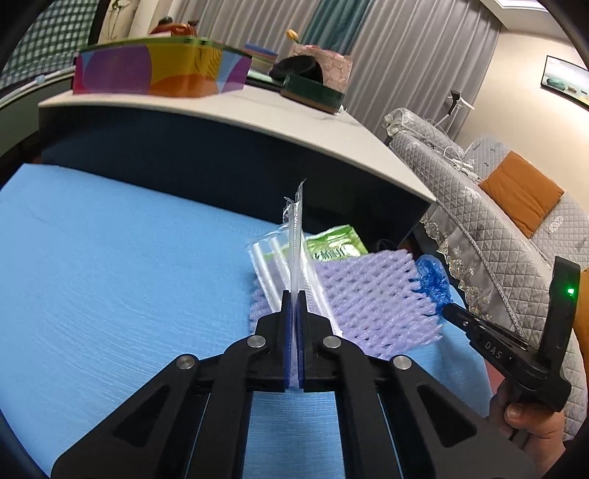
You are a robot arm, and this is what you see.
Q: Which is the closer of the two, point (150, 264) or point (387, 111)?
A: point (150, 264)
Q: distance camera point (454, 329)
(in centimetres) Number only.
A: 22.2
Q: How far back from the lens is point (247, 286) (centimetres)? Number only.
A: 17.8
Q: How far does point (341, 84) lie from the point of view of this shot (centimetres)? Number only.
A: 60.4
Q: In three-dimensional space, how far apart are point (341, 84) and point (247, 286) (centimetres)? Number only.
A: 71.8
